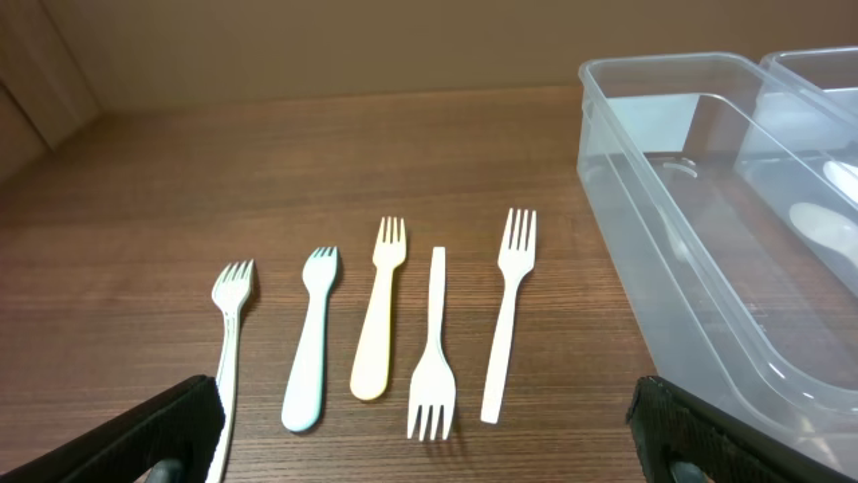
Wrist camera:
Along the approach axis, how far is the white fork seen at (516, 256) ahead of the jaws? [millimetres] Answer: 226mm more.
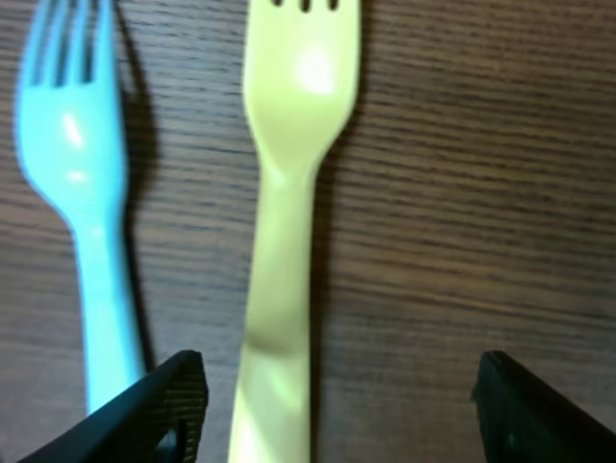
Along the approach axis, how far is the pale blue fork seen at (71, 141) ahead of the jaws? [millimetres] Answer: 30mm more.
